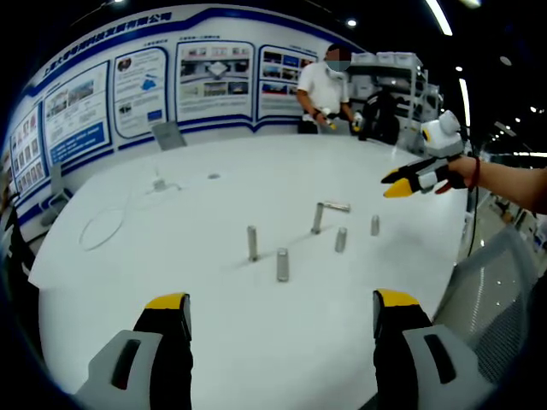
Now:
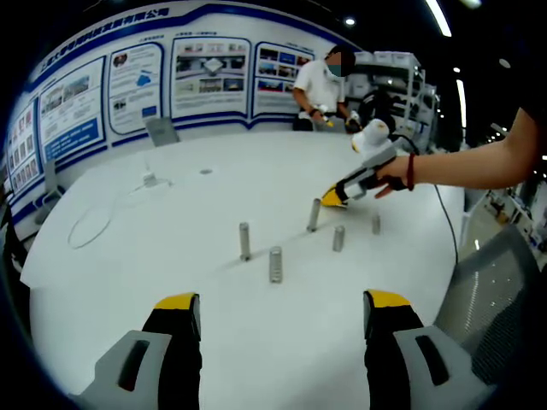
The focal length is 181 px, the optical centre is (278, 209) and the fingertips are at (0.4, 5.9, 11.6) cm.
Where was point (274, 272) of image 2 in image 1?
[281, 272]
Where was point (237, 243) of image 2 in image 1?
[245, 245]
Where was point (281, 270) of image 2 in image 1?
[288, 270]
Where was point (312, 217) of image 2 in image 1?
[316, 219]
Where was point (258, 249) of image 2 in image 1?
[265, 251]
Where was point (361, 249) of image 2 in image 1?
[364, 250]
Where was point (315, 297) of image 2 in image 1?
[320, 295]
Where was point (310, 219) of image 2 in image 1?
[314, 222]
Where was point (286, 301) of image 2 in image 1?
[292, 299]
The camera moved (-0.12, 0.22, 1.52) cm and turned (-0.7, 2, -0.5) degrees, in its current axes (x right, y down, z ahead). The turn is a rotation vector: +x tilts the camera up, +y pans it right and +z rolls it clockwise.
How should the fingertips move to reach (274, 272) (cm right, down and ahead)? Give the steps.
Match in image 1: (281, 272)
Lens distortion: small
Corrected for the turn = (281, 272) rotated by (0.7, -2, 0.5) degrees = (274, 270)
Disparity in y = 270 - 272 = -2 px, too small to triangulate
Estimated depth ~ 22.4 cm
Right of the camera ~ -0.4 cm
Down from the camera ~ 8.2 cm
From the fingertips = (right, down, depth) - fingertips = (-0.4, 8.2, 22.4) - (0.4, 5.9, 11.6) = (-0.8, 2.3, 10.8) cm
Between the fingers? no
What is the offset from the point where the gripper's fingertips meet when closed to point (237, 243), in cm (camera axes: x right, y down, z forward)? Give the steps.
Match in image 1: (245, 245)
Lens distortion: small
Corrected for the turn = (245, 245) rotated by (0.7, -2, 0.5) degrees = (238, 243)
Disparity in x = 238 - 237 = 1 px, too small to triangulate
Estimated depth ~ 26.7 cm
Right of the camera ~ -6.2 cm
Down from the camera ~ 5.3 cm
From the fingertips = (right, down, depth) - fingertips = (-6.2, 5.3, 26.7) - (0.4, 5.9, 11.6) = (-6.6, -0.6, 15.1) cm
Between the fingers? no
